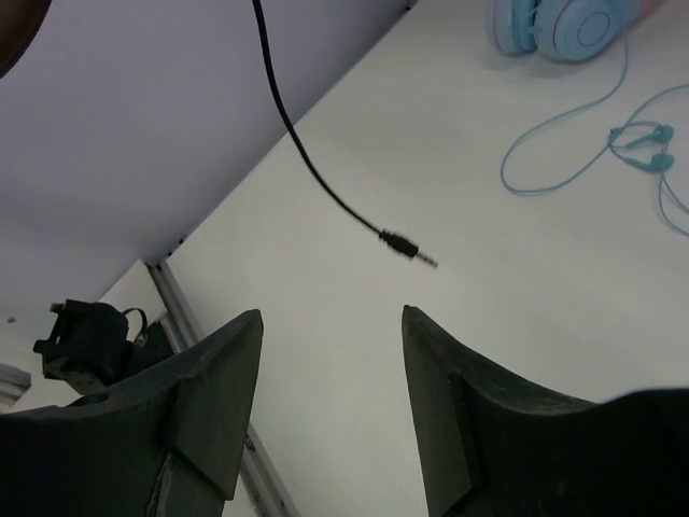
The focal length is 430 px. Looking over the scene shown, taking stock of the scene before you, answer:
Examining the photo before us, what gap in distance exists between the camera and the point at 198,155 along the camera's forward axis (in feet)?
2.412

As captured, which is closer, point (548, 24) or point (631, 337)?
point (631, 337)

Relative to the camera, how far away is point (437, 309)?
398mm

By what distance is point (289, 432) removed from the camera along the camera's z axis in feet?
1.335

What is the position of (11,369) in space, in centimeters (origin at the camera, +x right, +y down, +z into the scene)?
(-57.0, 18.5, 71.5)

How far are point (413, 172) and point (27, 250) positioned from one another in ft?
1.994

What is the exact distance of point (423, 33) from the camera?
0.683 meters

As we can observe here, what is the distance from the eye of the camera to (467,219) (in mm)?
437

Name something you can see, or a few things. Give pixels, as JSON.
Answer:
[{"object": "thin dark cable", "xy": [309, 164]}]

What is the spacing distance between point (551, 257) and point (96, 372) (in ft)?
1.526

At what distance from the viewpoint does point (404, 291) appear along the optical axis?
0.430m

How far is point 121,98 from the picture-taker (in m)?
0.638

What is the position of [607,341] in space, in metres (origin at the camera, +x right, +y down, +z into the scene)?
(0.192, 0.059, 0.310)

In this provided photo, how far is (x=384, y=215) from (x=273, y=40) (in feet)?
1.385

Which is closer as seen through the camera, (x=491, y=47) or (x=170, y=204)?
(x=491, y=47)

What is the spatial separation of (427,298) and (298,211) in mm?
257

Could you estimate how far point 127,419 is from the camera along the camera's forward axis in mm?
60

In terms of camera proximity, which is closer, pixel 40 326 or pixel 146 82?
pixel 40 326
